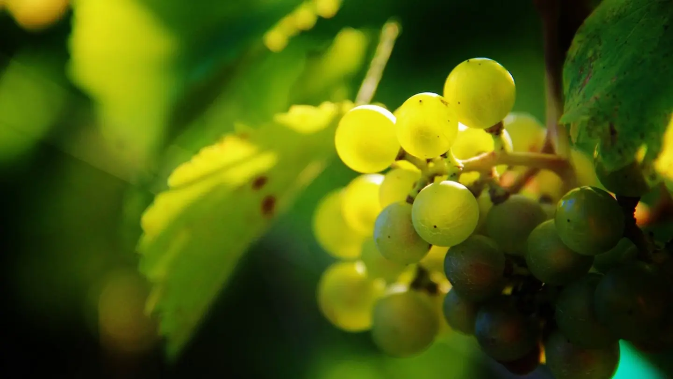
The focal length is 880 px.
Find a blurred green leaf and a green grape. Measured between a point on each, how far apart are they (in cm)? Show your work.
Blurred green leaf: at (238, 180), depth: about 20.7 cm
Green grape: at (581, 314), depth: about 16.8 cm
Difference in the image plane: about 7.4 cm
Depth difference = 20.7 - 16.8 = 3.9 cm
Straight-line distance = sqrt(difference in the image plane^2 + depth difference^2) = sqrt(7.4^2 + 3.9^2) = 8.4 cm
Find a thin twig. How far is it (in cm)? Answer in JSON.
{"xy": [378, 62], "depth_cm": 21.9}
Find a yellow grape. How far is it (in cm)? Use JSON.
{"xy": [480, 92], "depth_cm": 16.9}
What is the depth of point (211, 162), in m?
0.201
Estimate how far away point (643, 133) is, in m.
0.150
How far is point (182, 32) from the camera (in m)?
0.255
